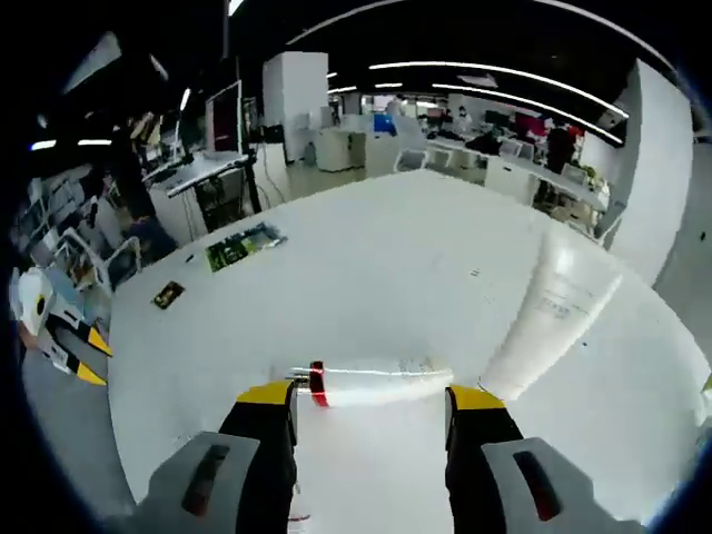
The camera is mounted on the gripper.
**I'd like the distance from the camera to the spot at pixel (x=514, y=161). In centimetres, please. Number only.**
182.5

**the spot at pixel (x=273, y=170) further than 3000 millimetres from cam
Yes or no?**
No.

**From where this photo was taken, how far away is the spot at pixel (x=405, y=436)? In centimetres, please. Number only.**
17.8

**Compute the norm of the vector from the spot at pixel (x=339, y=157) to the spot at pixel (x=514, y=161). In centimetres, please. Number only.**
256.1

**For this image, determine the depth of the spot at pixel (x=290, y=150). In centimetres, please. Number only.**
379.6

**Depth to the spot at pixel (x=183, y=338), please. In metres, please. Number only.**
0.233

